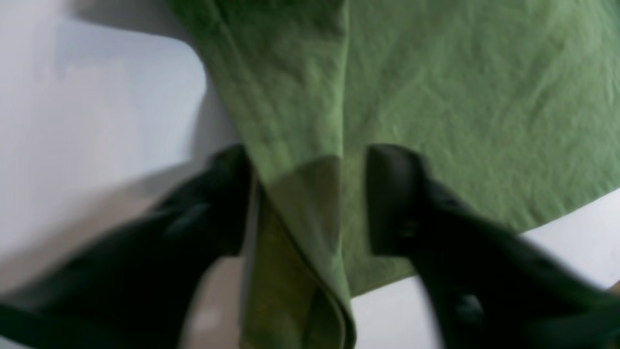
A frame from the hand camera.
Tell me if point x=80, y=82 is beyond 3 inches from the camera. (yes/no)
Yes
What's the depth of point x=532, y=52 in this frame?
Roughly 7.0 inches
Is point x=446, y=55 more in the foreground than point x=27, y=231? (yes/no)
No
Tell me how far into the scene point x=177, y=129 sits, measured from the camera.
Roughly 4.6 inches
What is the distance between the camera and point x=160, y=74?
Roughly 4.6 inches
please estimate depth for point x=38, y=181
Roughly 3.9 inches
